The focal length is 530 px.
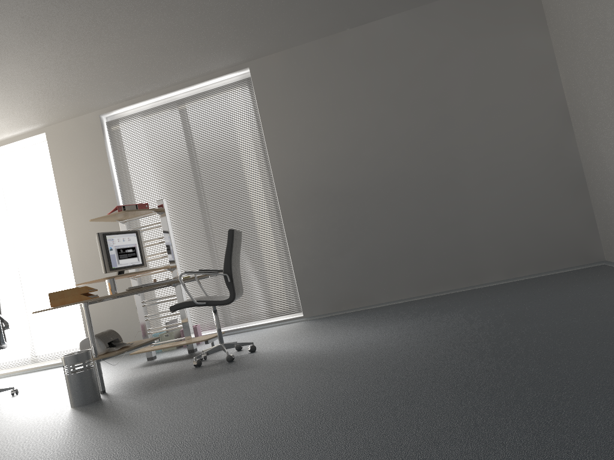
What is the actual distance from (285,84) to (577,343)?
4.28 meters

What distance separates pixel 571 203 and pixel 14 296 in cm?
684

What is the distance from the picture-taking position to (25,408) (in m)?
4.21

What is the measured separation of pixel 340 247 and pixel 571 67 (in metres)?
2.81

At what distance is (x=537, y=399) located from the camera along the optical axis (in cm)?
197

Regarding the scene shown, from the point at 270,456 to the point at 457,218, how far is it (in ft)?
13.1

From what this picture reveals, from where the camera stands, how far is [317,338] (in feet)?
14.8

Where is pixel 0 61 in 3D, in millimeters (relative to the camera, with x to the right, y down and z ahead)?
(-2750, -1511, 4777)

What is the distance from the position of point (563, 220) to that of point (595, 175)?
0.56m

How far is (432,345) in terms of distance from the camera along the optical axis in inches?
128

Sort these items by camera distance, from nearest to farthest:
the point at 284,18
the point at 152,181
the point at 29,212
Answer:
1. the point at 284,18
2. the point at 152,181
3. the point at 29,212

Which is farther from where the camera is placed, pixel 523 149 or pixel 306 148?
pixel 306 148

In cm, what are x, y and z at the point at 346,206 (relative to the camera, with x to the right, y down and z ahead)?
(43, -25, 577)

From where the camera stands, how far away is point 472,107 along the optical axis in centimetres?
544

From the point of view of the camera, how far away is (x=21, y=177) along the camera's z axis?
6.91 m

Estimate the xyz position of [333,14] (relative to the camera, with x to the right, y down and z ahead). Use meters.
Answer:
(0.26, -2.15, 5.30)

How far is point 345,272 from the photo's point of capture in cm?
578

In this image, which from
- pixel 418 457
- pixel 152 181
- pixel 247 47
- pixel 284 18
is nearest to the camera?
pixel 418 457

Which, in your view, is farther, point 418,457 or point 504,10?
point 504,10

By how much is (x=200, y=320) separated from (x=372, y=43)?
3.69m

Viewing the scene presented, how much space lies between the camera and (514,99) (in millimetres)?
5342

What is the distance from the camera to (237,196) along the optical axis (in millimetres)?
6162

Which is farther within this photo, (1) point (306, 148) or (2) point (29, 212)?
(2) point (29, 212)
